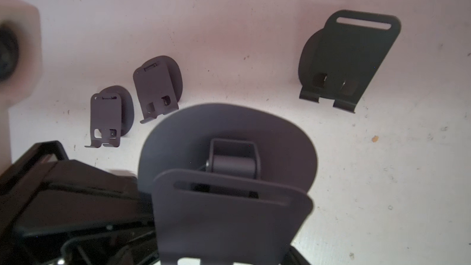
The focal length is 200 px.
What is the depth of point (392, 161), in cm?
23.6
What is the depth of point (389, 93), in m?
0.235
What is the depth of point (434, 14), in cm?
22.1
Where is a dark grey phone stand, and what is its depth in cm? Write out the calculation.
Pixel: (110, 103)
Edge pixels: (108, 146), (114, 85)
Size in pixels = √((114 − 108)² + (146 − 85)²) = 61 px
Real size ≈ 10.0 cm
Distance from the camera = focal length × real size / size in pixels = 200 × 10.0 / 61 = 32.8 cm
